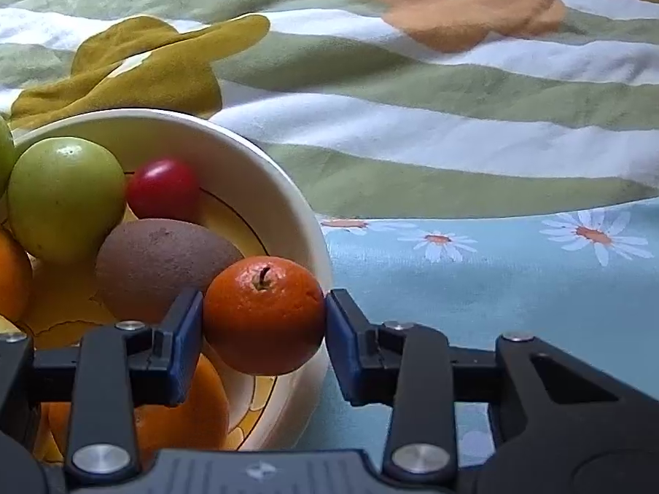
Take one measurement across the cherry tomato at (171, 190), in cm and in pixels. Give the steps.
Actual size ≈ 3.3 cm
Endpoints: (126, 187), (201, 192)
Size in pixels = √((201 − 126)² + (192 − 187)²) = 75 px
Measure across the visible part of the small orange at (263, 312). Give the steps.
Actual size ≈ 3.1 cm
Endpoints: (260, 375), (267, 256)
Size in pixels = √((267 − 260)² + (375 − 256)²) = 119 px
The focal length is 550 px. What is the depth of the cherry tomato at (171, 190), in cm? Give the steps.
Depth = focal length × actual size / size in pixels = 550 × 3.3 / 75 = 24.2 cm
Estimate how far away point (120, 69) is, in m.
0.601
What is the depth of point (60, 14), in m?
0.730
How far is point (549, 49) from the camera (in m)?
0.557
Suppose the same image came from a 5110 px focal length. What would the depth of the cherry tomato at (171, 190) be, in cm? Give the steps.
Depth = focal length × actual size / size in pixels = 5110 × 3.3 / 75 = 224.8 cm
